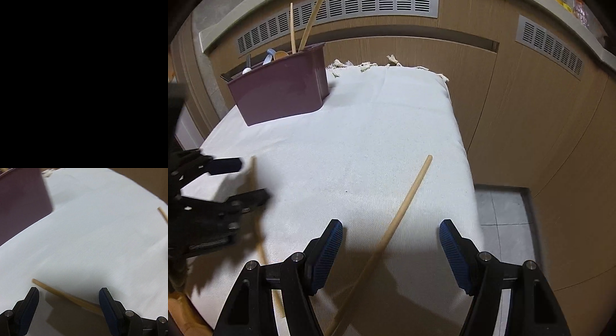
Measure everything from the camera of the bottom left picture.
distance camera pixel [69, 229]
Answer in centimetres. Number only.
17.6
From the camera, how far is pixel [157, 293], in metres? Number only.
0.115
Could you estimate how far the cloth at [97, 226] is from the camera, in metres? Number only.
0.174
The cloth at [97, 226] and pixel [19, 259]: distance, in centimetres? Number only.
12.4
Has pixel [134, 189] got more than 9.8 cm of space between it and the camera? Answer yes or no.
yes
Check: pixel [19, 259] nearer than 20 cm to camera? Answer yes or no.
yes
